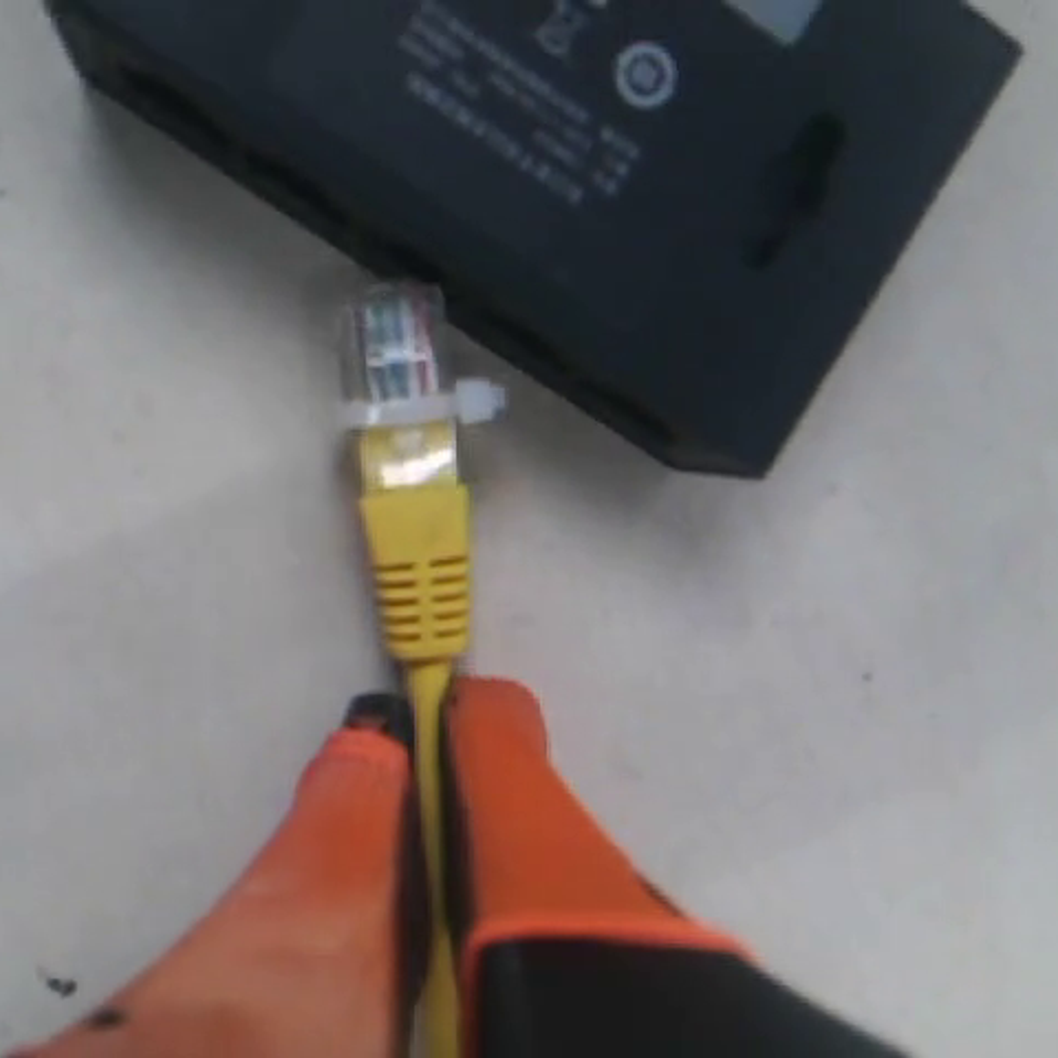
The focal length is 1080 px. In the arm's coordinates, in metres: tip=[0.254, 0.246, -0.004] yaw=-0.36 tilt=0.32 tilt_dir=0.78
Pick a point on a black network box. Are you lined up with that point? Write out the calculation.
Black network box: pixel (664, 199)
Where the gripper would land: (420, 767)
Error right in the picture ≈ 0.018 m
Error up in the picture ≈ 0.062 m
Picture right, in the arm's axes = (cos(yaw), sin(yaw)) = (cos(-0.36), sin(-0.36)) = (0.936, -0.352)
Picture up, in the arm's axes = (-sin(yaw), cos(yaw)) = (0.352, 0.936)
Move = error right * picture right + error up * picture up = 0.018 * (0.936, -0.352) + 0.062 * (0.352, 0.936) = (0.039, 0.052) m
Target = tip + move = (0.254, 0.246) + (0.039, 0.052) = (0.293, 0.298) m
Distance to move = sqrt(0.039^2 + 0.052^2) = 0.065 m
Lined up (within 0.02 m)? 0.065 >= 0.02, so no
